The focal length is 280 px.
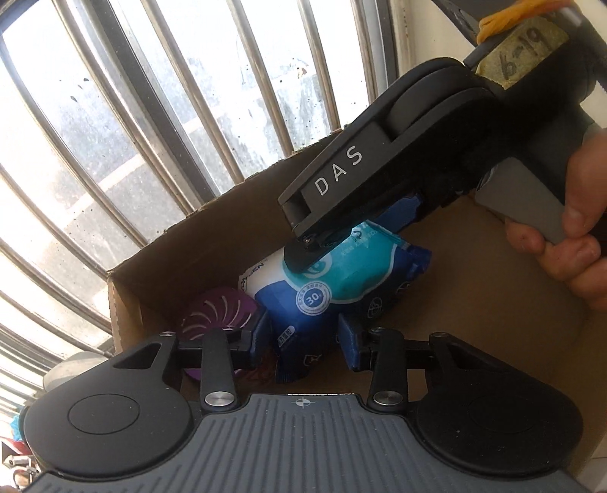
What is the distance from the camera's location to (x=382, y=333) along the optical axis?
100 mm

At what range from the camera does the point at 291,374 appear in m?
0.151

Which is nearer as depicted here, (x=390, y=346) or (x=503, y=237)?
(x=390, y=346)

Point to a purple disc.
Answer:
(222, 313)

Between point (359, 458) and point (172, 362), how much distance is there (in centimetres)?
6.6

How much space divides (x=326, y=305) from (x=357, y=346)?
47 millimetres

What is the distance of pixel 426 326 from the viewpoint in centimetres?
16.7

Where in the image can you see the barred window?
(114, 114)

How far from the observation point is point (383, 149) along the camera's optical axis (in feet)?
0.261

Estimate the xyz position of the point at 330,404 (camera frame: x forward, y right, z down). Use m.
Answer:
(0.061, 0.008, 0.036)

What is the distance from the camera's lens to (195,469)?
0.126ft

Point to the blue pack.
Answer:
(307, 322)

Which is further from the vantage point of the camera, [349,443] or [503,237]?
[503,237]

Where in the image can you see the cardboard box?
(212, 243)

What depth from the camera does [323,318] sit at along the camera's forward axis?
14.6 cm

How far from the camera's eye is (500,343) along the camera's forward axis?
0.461ft

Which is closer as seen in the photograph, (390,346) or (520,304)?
(390,346)

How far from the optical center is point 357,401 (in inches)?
2.41

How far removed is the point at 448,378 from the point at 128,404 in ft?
0.277

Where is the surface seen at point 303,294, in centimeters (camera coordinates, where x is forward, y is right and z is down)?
(14.9, 0.4, 2.1)

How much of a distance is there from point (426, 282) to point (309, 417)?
6.32 inches
